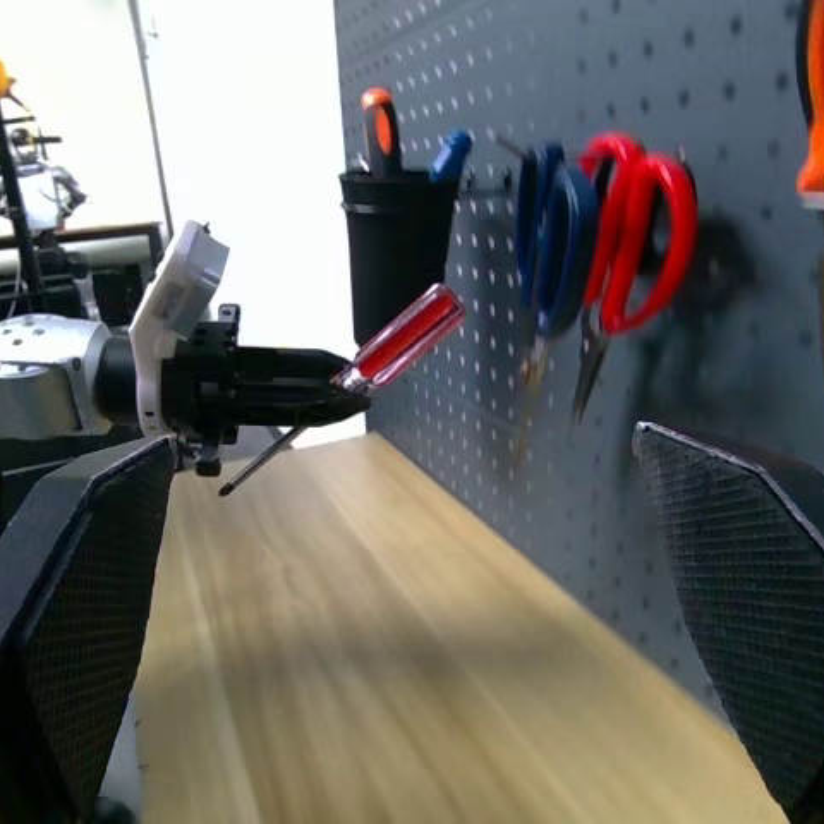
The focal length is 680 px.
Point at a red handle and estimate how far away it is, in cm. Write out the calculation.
Pixel: (661, 172)
Edges: (641, 324), (665, 156)
Apparent span = sqrt((665 - 641)^2 + (324 - 156)^2) = 170 px
Actual span ≈ 7.2 cm
Distance from the camera = focal length * actual span / apparent span = 680 * 7.2 / 170 = 28.8 cm
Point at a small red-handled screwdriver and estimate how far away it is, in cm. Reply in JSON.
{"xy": [380, 115], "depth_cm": 43.3}
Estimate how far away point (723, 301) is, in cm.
28.8
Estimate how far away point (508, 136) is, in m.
0.423
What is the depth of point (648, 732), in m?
0.356
